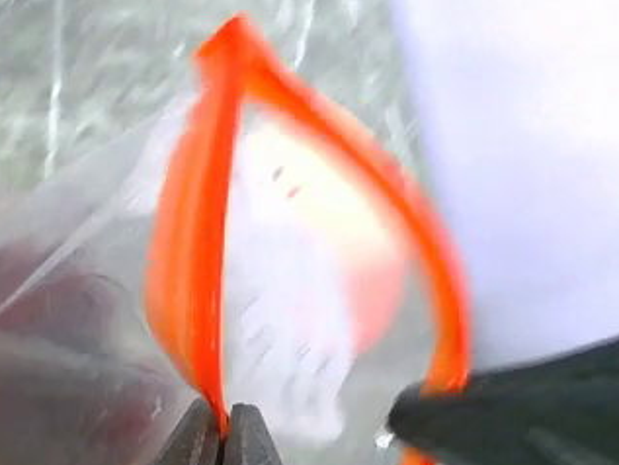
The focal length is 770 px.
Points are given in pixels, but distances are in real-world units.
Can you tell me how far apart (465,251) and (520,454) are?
627 millimetres

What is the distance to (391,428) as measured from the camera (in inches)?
8.33

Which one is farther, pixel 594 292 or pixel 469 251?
pixel 469 251

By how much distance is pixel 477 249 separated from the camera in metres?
0.812

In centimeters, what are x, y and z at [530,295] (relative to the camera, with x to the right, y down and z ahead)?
(22.2, 6.6, 78.5)

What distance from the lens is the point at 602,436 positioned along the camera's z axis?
7.69 inches

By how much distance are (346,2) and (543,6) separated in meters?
0.179

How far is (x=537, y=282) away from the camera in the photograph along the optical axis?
778 millimetres

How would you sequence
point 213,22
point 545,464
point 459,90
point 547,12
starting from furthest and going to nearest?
point 459,90 > point 547,12 > point 213,22 > point 545,464

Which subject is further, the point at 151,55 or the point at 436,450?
the point at 151,55

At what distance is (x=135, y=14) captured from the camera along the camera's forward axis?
1.712 feet

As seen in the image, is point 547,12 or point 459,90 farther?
point 459,90

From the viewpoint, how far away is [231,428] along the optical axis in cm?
12.3

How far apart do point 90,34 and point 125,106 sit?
1.90 inches

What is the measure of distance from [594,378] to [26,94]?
1.184 feet

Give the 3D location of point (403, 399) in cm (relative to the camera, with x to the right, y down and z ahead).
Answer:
(2.6, 4.7, 21.3)

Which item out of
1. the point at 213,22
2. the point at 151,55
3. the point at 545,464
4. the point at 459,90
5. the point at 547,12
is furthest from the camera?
the point at 459,90

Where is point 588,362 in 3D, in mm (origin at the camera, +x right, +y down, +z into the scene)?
(74, 35, 204)

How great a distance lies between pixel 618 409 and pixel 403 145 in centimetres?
57.8

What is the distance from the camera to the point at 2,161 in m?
0.422

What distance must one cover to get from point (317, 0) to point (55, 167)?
0.327 metres

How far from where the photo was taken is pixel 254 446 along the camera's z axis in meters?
0.112

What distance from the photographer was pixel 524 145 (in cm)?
76.5
